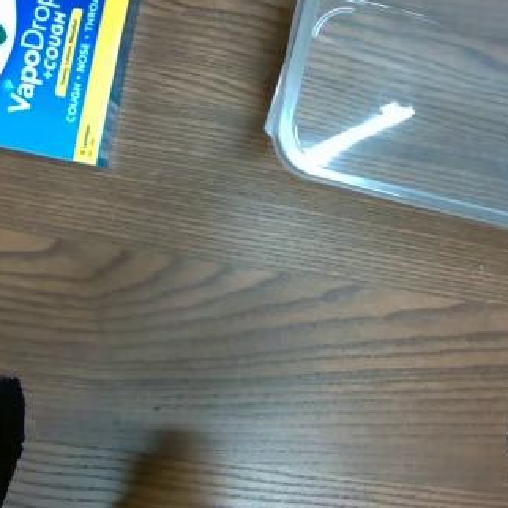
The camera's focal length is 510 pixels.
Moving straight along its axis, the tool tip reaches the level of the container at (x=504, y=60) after 27 cm.
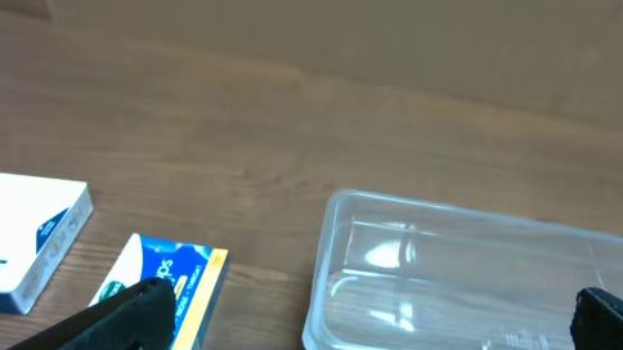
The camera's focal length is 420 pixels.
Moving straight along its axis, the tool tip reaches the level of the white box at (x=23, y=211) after 21 cm.
